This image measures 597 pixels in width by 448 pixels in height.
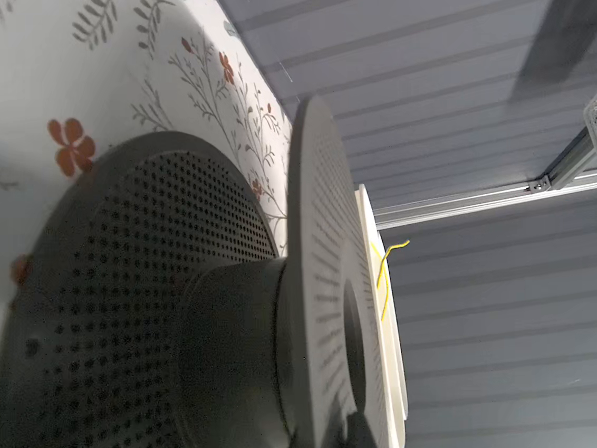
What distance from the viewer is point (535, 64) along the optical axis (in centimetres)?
39.4

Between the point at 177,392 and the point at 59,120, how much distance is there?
0.309 ft

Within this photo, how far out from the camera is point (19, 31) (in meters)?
0.105

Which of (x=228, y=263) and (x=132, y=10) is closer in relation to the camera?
(x=132, y=10)

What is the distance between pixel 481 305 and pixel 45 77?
82.4cm

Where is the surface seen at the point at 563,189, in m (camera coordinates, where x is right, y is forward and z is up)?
(0.587, 0.735, 0.071)

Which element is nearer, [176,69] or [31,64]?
[31,64]

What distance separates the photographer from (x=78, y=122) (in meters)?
0.118

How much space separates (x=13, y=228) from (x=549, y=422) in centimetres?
88.8

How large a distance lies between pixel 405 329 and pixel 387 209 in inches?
10.32

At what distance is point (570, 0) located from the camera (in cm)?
31.4

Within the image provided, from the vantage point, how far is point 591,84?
0.436 meters

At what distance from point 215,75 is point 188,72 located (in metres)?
0.034

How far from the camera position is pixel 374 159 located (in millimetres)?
588

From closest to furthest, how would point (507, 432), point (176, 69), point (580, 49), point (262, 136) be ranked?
point (176, 69), point (262, 136), point (580, 49), point (507, 432)

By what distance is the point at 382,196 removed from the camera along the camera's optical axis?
76.8cm

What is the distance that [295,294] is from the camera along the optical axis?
0.071 m

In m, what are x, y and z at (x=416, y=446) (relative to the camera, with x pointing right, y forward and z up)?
(0.254, 0.726, -0.441)

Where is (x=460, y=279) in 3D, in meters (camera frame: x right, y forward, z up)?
(0.370, 0.774, -0.118)

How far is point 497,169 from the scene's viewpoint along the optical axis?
26.69 inches

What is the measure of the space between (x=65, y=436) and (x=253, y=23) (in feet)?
1.040

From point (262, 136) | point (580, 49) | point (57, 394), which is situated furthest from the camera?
point (580, 49)

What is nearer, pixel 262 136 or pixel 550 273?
pixel 262 136
